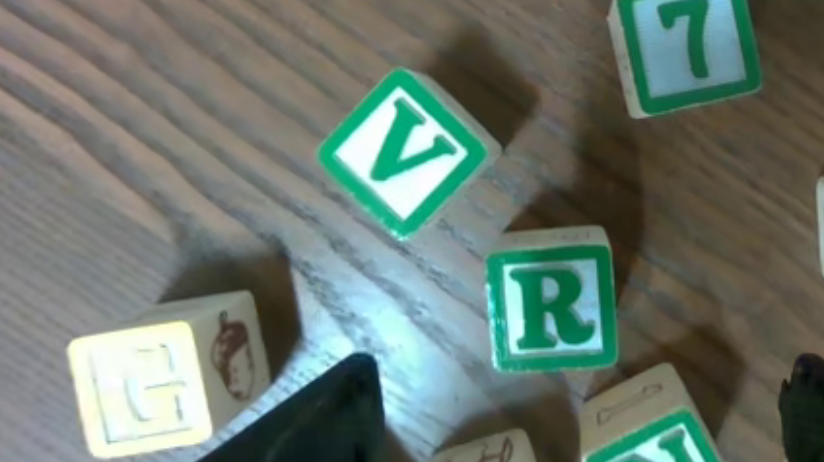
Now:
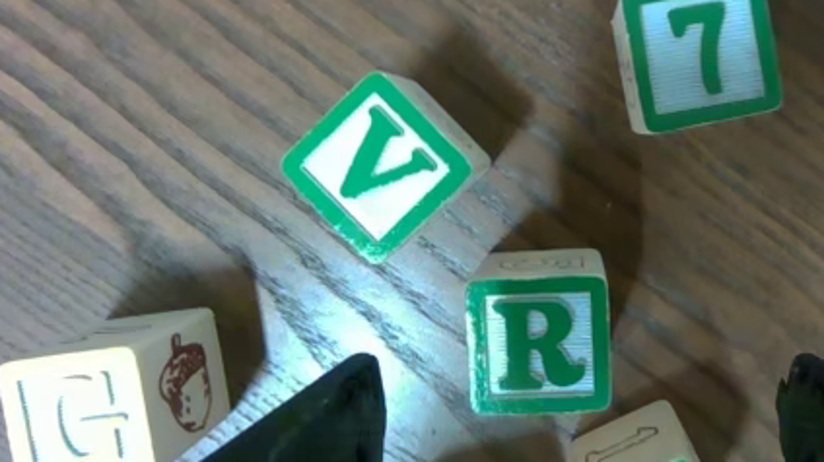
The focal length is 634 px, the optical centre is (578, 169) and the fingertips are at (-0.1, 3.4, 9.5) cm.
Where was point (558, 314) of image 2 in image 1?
[568, 280]
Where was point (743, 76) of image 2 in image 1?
[726, 62]
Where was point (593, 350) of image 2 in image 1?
[600, 311]
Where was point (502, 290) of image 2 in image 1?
[517, 259]
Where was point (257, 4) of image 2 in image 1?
[285, 13]
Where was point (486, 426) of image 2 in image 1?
[505, 390]
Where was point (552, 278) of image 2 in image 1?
[562, 248]
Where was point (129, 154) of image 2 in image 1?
[172, 153]
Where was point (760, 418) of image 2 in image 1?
[756, 376]
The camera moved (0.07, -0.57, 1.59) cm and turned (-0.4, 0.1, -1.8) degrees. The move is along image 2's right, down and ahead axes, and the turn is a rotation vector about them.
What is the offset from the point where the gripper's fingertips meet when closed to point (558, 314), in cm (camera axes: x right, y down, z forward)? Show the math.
Same point in image 1: (568, 280)
Lens distortion: small
With the camera's turn undone = (568, 280) rotated by (0.4, -0.1, 1.8) degrees = (563, 275)
Shift in y = 275 - 314 = -39 px
Pixels from centre = 275 - 169 = 106 px
Depth = (focal length * move down - pixels from centre * move ahead) / shift = (634 * (-0.57) - 106 * 1.59) / (-39) = (-361.38 - 168.54) / (-39) = -529.92 / (-39) = 13.6 cm
Right of the camera = (x - centre x) * depth / focal length = (558 - 578) * 13.6 / 634 = -0.4 cm
Down from the camera = (y - centre y) * depth / focal length = (314 - 169) * 13.6 / 634 = 3.1 cm
From the fingertips = (right, down, depth) - fingertips = (-0.4, 3.1, 13.6) - (-0.1, 3.4, 9.5) = (-0.3, -0.3, 4.1) cm
Between the fingers? no
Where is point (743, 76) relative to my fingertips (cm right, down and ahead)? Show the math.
Same point in image 1: (726, 62)
Lens distortion: small
With the camera's turn undone = (726, 62) rotated by (0.4, -0.1, 1.8) degrees = (728, 62)
Shift in x = 728 - 743 = -15 px
Pixels from centre = 728 - 578 = 150 px
Depth = (focal length * move right - pixels from centre * move ahead) / shift = (634 * 0.07 - 150 * 1.59) / (-15) = (44.38 - 238.5) / (-15) = -194.12 / (-15) = 12.9 cm
Right of the camera = (x - centre x) * depth / focal length = (743 - 578) * 12.9 / 634 = 3.4 cm
Down from the camera = (y - centre y) * depth / focal length = (76 - 169) * 12.9 / 634 = -1.9 cm
From the fingertips = (right, down, depth) - fingertips = (3.4, -1.9, 12.9) - (-0.1, 3.4, 9.5) = (3.5, -5.3, 3.4) cm
Between the fingers? no
